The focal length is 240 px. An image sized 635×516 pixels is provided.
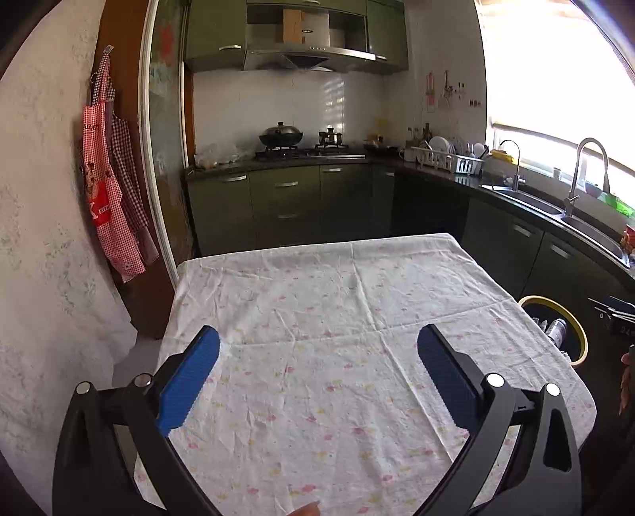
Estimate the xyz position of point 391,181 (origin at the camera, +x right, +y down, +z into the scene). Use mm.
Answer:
(491, -514, 1448)

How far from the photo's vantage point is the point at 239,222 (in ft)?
4.987

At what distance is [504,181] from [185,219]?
1.910 m

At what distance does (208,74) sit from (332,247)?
1.916 m

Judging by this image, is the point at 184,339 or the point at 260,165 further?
the point at 260,165

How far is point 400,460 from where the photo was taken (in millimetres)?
160

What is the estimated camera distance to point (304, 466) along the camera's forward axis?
0.537 feet

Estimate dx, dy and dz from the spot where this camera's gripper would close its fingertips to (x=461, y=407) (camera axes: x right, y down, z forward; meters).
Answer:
(0.052, 0.017, -0.067)

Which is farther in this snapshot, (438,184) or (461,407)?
(438,184)

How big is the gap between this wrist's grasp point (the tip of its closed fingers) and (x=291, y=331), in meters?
0.205

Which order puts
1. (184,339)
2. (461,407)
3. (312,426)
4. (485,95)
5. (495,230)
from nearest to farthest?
(461,407) < (312,426) < (184,339) < (495,230) < (485,95)

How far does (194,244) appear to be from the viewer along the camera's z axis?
148.1cm

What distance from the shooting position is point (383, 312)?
13.85 inches

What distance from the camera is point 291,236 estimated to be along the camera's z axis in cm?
168.7

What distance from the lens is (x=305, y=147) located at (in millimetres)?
1894

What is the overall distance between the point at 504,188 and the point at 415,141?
2.937 ft

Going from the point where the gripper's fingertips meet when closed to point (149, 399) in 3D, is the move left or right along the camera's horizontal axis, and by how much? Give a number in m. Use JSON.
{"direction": "left", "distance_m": 0.054}

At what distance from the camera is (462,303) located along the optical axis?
0.355 m

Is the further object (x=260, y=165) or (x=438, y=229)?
(x=260, y=165)

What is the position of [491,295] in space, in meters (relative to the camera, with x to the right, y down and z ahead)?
(0.331, 0.062, 0.366)

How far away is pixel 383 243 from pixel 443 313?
0.212 meters

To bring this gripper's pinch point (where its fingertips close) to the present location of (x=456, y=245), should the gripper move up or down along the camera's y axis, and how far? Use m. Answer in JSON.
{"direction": "up", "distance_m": 0.072}

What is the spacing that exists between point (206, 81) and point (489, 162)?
2137 mm

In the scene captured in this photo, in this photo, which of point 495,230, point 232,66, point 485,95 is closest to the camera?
point 495,230

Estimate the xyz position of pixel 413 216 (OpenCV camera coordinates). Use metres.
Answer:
(0.573, -0.261, 1.327)

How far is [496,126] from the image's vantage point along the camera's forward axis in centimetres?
107.4

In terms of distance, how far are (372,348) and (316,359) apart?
0.238ft
